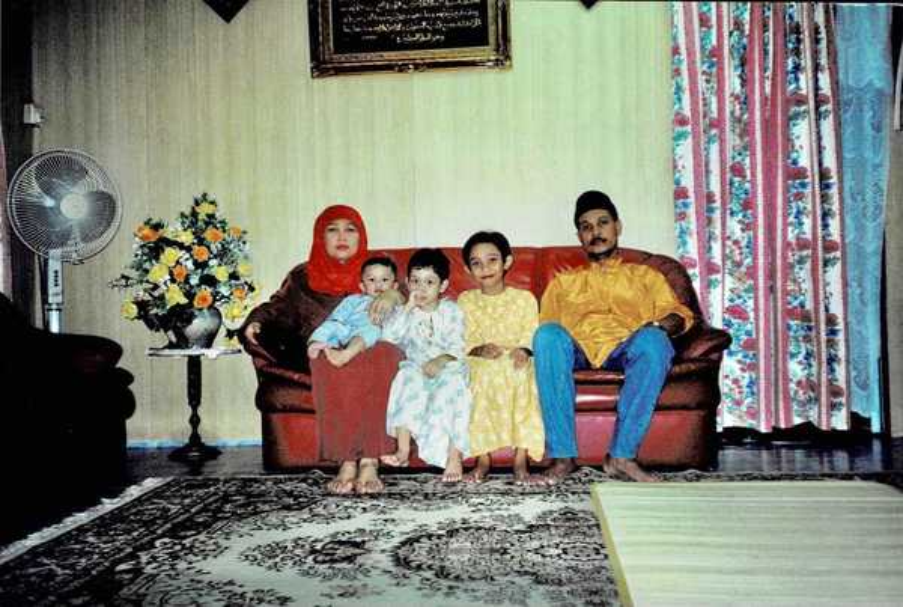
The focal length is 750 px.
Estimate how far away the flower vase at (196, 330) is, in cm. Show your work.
Edge pixels: (170, 327), (221, 327)
Real size ≈ 23.7 cm
Size in pixels = 221 - 170 = 51 px
Depth = focal length × real size / size in pixels = 750 × 23.7 / 51 = 348.5 cm
